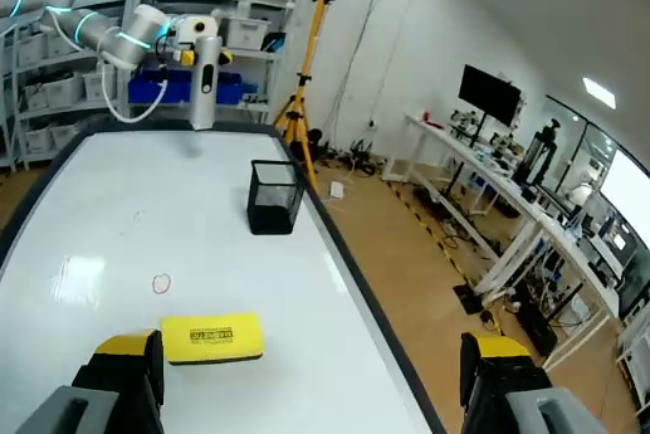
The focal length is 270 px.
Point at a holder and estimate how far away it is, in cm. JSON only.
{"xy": [273, 196], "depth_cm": 38.4}
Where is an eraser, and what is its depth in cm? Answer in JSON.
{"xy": [213, 337], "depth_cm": 24.0}
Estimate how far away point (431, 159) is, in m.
3.502
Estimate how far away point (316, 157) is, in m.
2.597
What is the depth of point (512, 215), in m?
3.214
